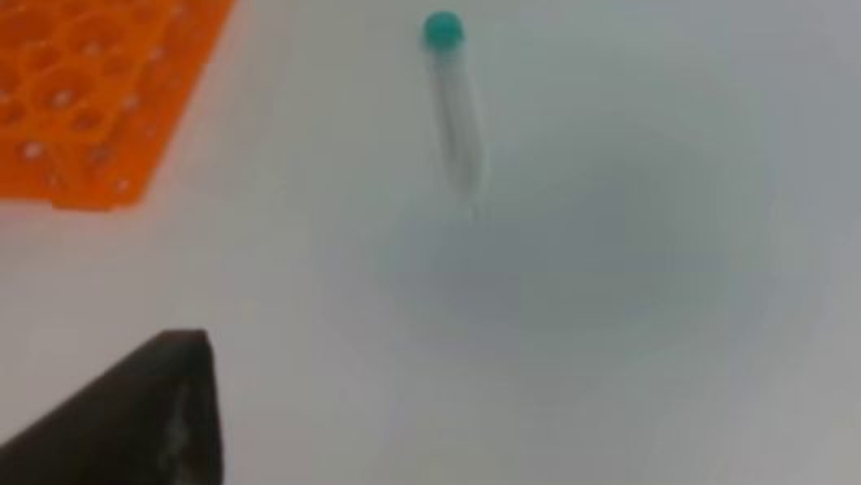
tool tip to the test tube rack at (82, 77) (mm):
397
